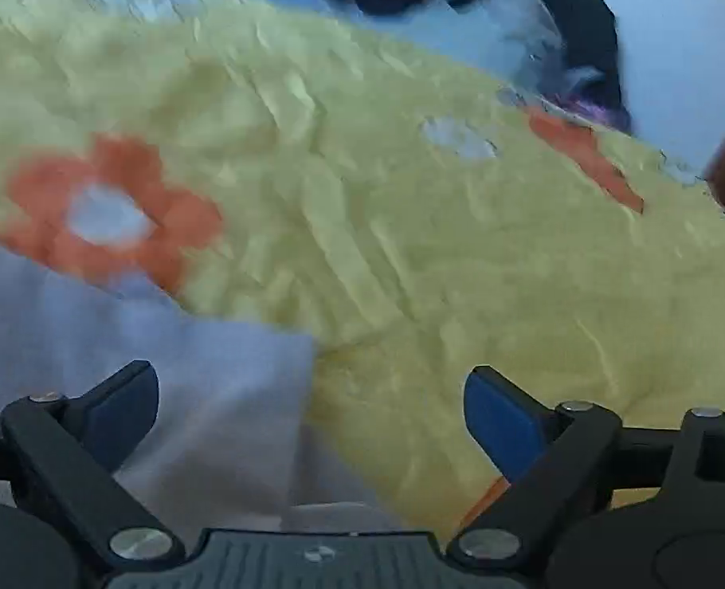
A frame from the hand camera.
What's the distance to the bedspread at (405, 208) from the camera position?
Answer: 0.326 m
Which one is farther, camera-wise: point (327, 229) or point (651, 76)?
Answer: Point (651, 76)
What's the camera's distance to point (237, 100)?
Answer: 0.347 m
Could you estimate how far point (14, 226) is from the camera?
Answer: 0.205 m
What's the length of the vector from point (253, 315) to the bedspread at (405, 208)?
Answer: 0.133 m
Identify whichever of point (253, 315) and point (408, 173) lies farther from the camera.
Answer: Point (408, 173)
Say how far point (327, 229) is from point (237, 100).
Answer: 0.125 m
